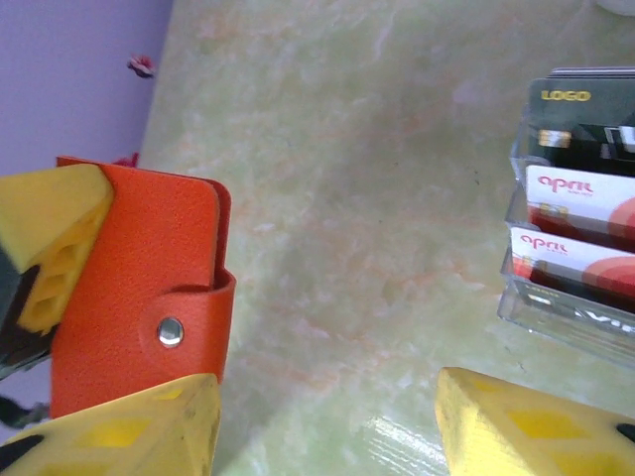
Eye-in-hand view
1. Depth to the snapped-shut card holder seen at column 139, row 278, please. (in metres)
0.138
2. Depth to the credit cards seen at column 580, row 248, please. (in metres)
0.167
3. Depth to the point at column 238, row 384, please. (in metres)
0.387
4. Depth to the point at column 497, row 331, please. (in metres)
0.247
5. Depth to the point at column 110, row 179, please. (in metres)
0.137
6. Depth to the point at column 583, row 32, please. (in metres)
0.238
